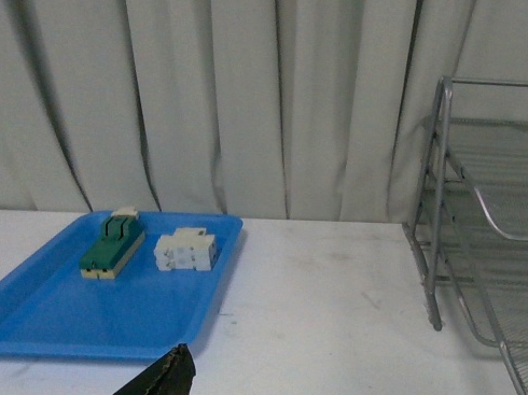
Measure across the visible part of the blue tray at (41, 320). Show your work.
Physical span ≈ 27.3 cm
Opposite edges: (1, 280), (217, 290)
Apparent span = √((217 − 1)² + (290 − 280)²) = 216 px
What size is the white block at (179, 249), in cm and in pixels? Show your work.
Physical span ≈ 8.4 cm
Opposite edges: (154, 249), (216, 249)
Apparent span = 216 − 154 = 62 px
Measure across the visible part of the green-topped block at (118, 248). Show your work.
Physical span ≈ 5.6 cm
Opposite edges: (99, 237), (131, 257)
Apparent span = √((131 − 99)² + (257 − 237)²) = 38 px
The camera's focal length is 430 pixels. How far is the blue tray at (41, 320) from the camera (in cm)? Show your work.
Distance = focal length × physical span / apparent span = 430 × 27.3 / 216 = 54.3 cm
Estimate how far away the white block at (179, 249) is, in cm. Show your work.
Distance = focal length × physical span / apparent span = 430 × 8.4 / 62 = 58.3 cm
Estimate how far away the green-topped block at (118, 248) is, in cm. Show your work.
Distance = focal length × physical span / apparent span = 430 × 5.6 / 38 = 63.4 cm
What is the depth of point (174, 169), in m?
0.696
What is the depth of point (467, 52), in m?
0.597
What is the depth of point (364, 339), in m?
0.499
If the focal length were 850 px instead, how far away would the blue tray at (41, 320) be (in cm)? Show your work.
Distance = focal length × physical span / apparent span = 850 × 27.3 / 216 = 107.4 cm
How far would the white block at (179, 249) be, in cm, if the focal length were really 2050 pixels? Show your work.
Distance = focal length × physical span / apparent span = 2050 × 8.4 / 62 = 277.7 cm
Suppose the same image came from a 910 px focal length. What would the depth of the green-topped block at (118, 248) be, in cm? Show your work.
Distance = focal length × physical span / apparent span = 910 × 5.6 / 38 = 134.1 cm
